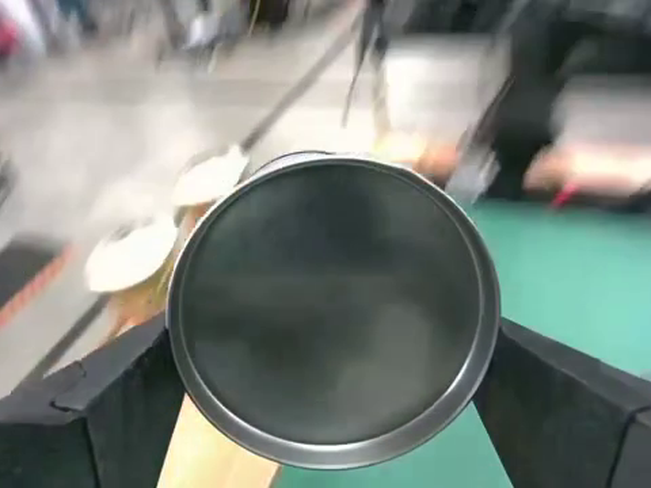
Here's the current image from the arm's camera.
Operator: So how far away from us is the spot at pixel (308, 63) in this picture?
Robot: 3.56m
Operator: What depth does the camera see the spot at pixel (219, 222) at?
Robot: 0.09m
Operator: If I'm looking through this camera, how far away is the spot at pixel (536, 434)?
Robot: 0.08m
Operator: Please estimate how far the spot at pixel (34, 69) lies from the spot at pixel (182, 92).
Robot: 2.40m
